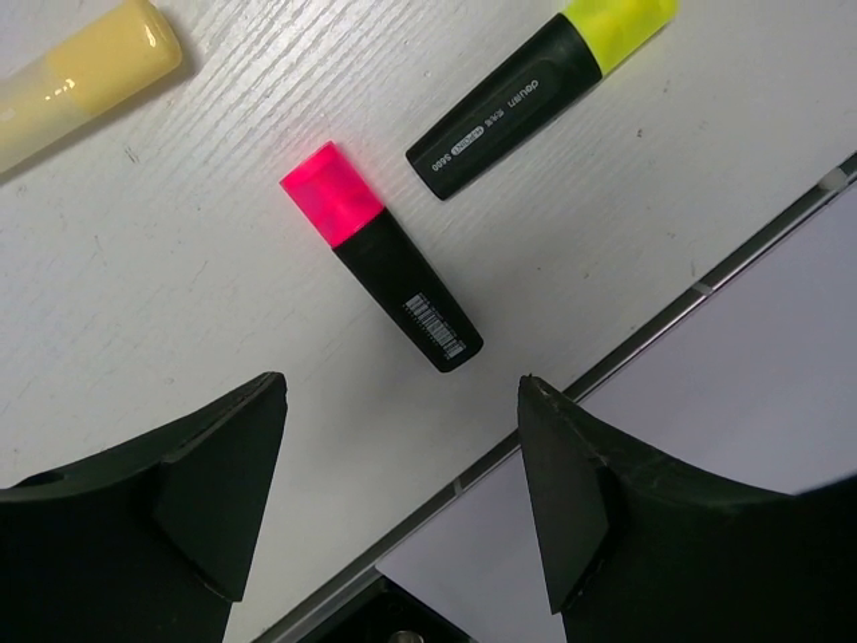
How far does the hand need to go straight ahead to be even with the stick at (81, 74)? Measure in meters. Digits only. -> 0.098
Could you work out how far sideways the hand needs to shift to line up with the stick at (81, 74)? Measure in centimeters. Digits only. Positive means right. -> -11.2
